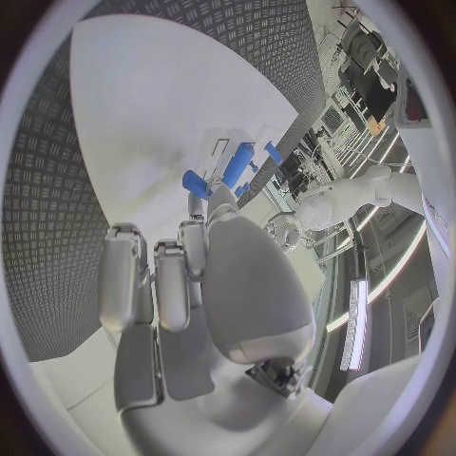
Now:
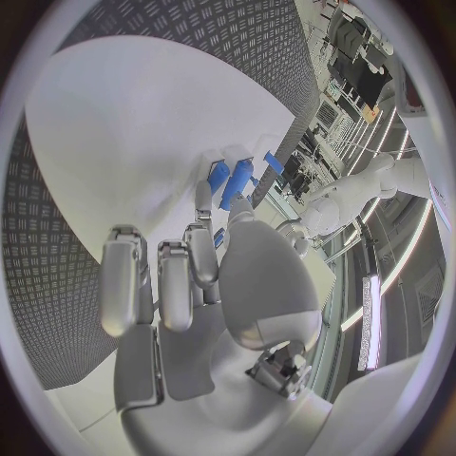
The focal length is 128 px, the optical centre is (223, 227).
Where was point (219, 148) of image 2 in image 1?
[225, 129]
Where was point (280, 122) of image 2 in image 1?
[283, 116]
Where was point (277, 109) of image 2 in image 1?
[281, 103]
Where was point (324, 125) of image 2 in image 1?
[328, 129]
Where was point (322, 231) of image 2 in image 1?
[314, 226]
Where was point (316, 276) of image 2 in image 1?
[306, 275]
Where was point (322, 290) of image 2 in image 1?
[311, 289]
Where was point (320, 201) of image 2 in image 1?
[315, 198]
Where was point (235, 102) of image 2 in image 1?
[243, 89]
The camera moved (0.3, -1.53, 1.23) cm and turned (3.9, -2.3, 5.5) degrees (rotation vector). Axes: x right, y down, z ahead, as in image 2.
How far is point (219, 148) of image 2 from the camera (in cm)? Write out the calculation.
Same point in image 1: (225, 129)
Lens distortion: too large to triangulate
Estimated depth: about 12.1 cm
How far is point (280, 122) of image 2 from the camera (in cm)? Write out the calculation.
Same point in image 1: (283, 116)
Lens distortion: too large to triangulate
Estimated depth: about 19.2 cm
